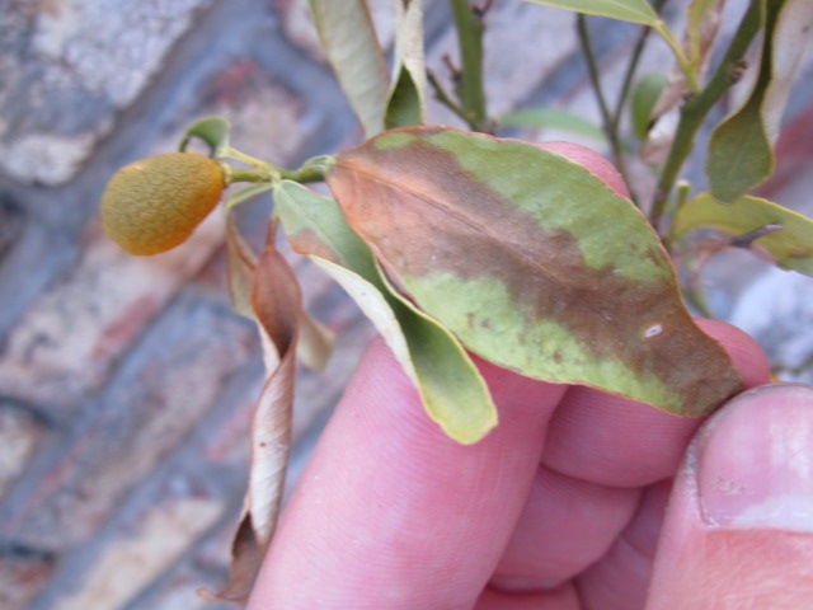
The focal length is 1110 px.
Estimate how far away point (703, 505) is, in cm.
19.7
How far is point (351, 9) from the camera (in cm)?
19.3
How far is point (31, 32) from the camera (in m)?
0.244
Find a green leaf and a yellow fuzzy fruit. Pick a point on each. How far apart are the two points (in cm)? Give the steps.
Green leaf: pixel (532, 264), depth ≈ 16.5 cm
Yellow fuzzy fruit: pixel (160, 201), depth ≈ 17.2 cm
Difference across the image ≈ 5.8 cm
Depth difference = 17.2 - 16.5 = 0.7 cm
Straight-line distance = sqrt(difference across the image^2 + depth difference^2) = sqrt(5.8^2 + 0.7^2) = 5.8 cm
